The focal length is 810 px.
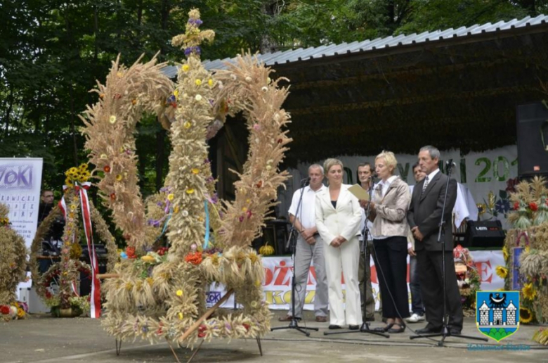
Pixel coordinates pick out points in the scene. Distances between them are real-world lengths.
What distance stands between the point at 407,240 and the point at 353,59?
3.97 meters

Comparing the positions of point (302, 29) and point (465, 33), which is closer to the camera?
point (465, 33)

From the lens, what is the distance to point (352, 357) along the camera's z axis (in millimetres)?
6789

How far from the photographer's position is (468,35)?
35.7 feet

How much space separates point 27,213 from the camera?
1250 centimetres

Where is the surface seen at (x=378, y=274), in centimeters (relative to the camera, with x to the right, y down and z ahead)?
(116, 103, 898)

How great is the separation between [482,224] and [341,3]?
499 inches

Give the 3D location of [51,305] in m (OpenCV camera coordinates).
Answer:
(-3.35, 1.87, 12.16)

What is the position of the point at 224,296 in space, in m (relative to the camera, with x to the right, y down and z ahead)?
(-0.43, 0.99, 6.98)

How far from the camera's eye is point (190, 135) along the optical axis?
6.71 meters

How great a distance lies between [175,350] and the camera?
757cm

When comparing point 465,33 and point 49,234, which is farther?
point 49,234

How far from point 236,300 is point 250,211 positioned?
2.75ft

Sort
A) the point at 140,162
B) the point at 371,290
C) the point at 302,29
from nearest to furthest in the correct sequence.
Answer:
the point at 371,290 → the point at 140,162 → the point at 302,29

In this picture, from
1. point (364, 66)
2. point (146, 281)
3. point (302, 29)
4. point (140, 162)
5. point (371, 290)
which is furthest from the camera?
point (302, 29)

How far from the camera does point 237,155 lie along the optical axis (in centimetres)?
1573

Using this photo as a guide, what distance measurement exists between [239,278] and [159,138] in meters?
13.8

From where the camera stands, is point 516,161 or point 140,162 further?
point 140,162

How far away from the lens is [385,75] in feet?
45.3

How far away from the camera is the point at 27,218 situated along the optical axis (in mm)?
12500

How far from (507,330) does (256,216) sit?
2.31m

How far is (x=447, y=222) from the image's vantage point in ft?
27.1

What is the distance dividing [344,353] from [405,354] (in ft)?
1.73
